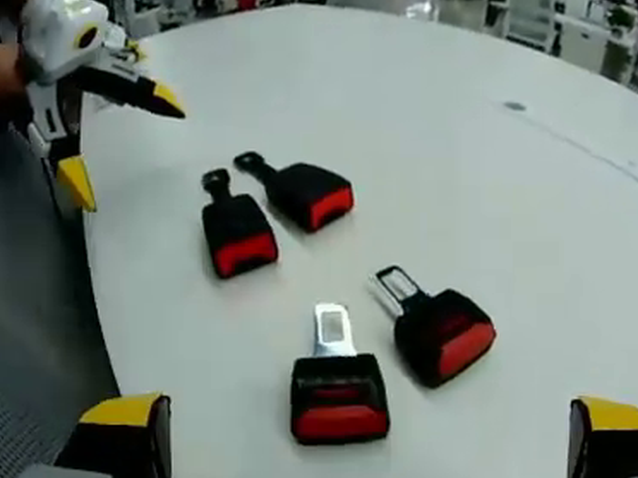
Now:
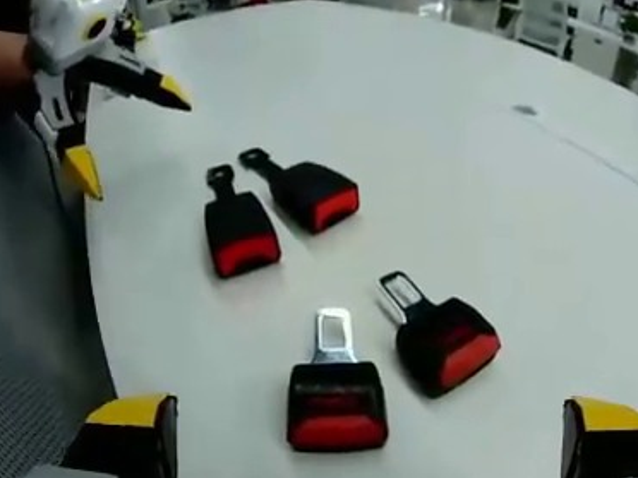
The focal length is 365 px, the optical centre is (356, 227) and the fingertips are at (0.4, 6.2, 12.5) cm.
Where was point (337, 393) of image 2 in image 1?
[338, 386]
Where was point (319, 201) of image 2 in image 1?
[315, 200]
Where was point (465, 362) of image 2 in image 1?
[462, 352]
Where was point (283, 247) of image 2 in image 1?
[281, 246]
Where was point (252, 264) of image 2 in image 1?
[251, 264]
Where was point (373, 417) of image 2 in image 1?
[374, 408]
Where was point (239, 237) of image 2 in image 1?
[237, 238]
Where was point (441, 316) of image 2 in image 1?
[437, 307]
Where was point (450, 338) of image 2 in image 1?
[446, 328]
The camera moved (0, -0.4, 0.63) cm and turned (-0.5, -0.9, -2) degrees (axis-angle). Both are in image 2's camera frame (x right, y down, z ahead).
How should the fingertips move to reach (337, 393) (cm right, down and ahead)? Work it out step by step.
Match in image 1: (338, 386)
Lens distortion: too large to triangulate
Estimated depth ~ 17.9 cm
Right of the camera ~ -1.0 cm
Down from the camera ~ 8.8 cm
Offset = (right, down, depth) - fingertips = (-1.0, 8.8, 17.9) - (0.4, 6.2, 12.5) = (-1.4, 2.6, 5.4) cm
Would the fingertips close on that exact spot? no
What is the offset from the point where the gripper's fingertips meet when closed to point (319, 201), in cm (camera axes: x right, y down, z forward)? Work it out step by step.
Match in image 1: (315, 200)
Lens distortion: small
With the camera's turn undone = (315, 200) rotated by (0.5, 0.9, 2) degrees = (322, 196)
Shift in y = 196 - 201 = -5 px, too small to triangulate
Estimated depth ~ 29.1 cm
Right of the camera = (x - centre x) * depth / focal length = (319 - 356) * 29.1 / 365 = -2.9 cm
Down from the camera = (y - centre y) * depth / focal length = (201 - 227) * 29.1 / 365 = -2.1 cm
Offset = (right, down, depth) - fingertips = (-2.9, -2.1, 29.1) - (0.4, 6.2, 12.5) = (-3.3, -8.3, 16.6) cm
Would the fingertips close on that exact spot? no
